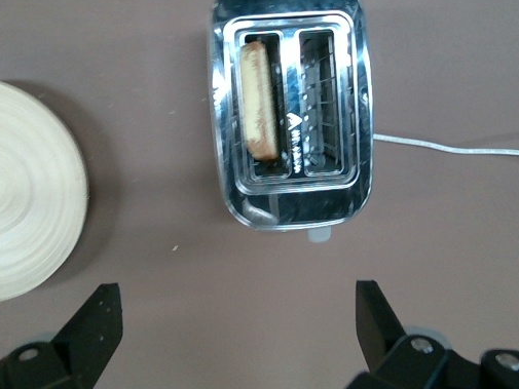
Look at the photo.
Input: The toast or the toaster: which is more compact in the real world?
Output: toast
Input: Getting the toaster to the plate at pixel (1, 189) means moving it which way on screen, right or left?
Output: left
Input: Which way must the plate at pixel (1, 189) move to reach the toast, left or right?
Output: right
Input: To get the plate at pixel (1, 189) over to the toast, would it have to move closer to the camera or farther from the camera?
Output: closer
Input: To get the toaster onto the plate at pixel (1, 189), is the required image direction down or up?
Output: down
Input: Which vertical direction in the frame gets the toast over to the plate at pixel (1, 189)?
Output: down
